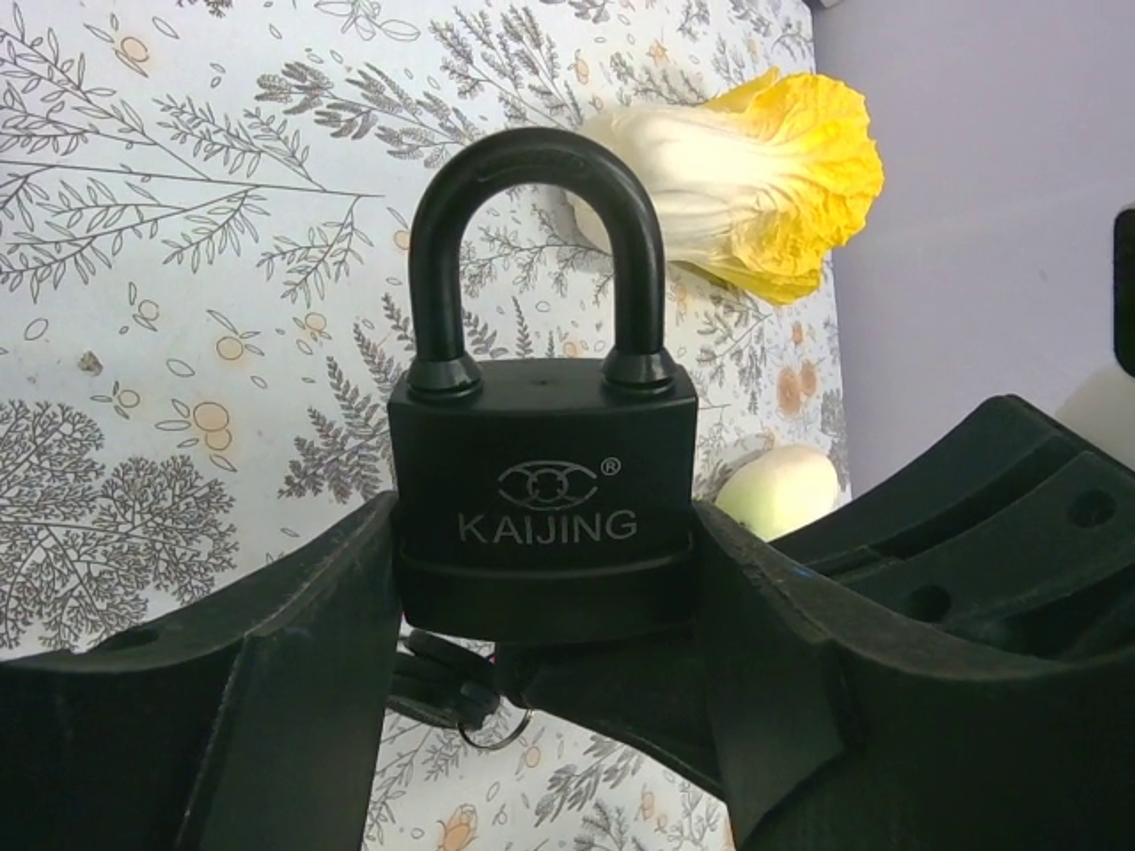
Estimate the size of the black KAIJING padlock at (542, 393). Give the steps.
True size: about 8.7 cm
Endpoints: (542, 128), (542, 642)
Size in the image = 642 - 128 = 514 px
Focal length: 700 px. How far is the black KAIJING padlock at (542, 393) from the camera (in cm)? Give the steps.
Distance = focal length * true size / size in the image = 700 * 8.7 / 514 = 11.8 cm
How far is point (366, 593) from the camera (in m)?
0.116
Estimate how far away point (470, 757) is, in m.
0.292
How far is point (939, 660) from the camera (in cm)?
6.7
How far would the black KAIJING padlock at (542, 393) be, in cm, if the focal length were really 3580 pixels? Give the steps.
Distance = focal length * true size / size in the image = 3580 * 8.7 / 514 = 60.6 cm
